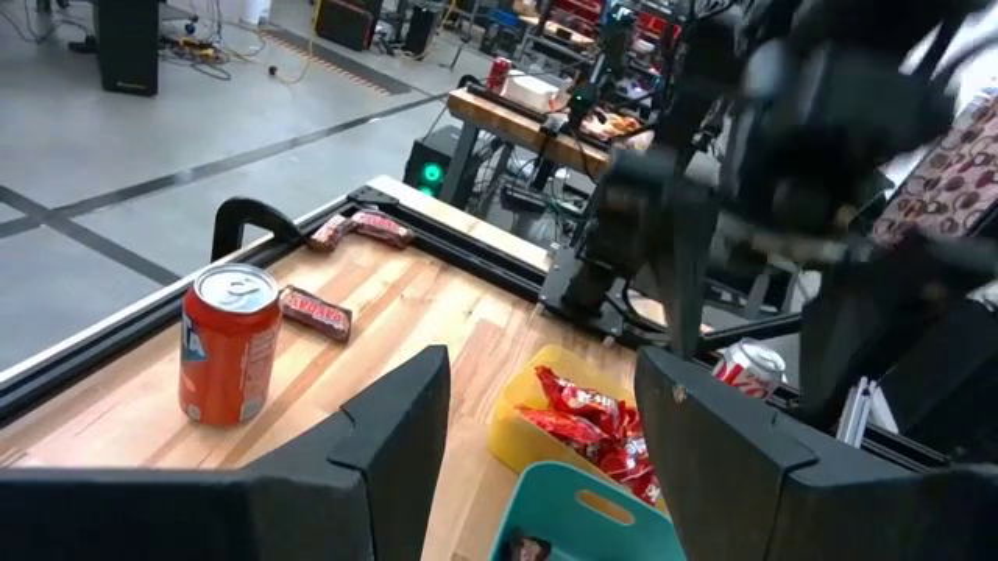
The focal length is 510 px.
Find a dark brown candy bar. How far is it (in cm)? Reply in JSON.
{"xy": [376, 225], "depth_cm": 71.0}
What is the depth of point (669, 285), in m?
0.25
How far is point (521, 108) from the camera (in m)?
1.81
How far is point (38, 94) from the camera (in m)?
2.45
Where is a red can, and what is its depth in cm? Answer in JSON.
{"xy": [230, 324], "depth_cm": 34.6}
